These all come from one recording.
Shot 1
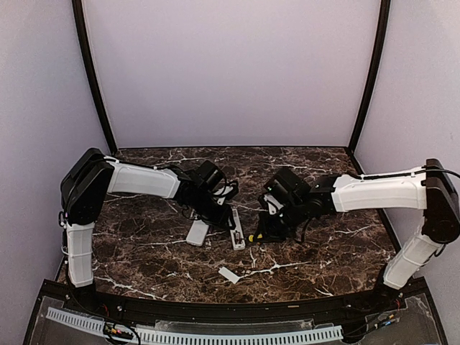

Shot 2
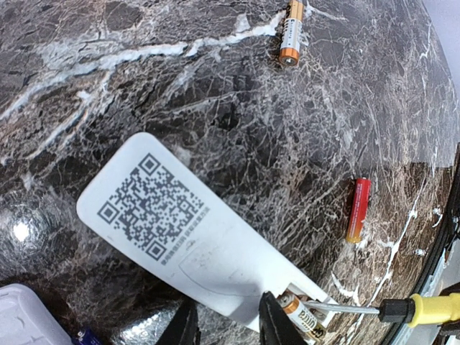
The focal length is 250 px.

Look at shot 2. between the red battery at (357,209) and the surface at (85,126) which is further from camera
the red battery at (357,209)

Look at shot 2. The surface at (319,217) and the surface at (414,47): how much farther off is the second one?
7.9 cm

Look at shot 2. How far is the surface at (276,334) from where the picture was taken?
6.2 cm

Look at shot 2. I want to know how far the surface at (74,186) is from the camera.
8.2 cm

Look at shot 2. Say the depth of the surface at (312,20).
13.2 cm

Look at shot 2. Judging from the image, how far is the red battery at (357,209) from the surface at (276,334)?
10.9 cm

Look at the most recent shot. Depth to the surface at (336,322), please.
15.4 cm

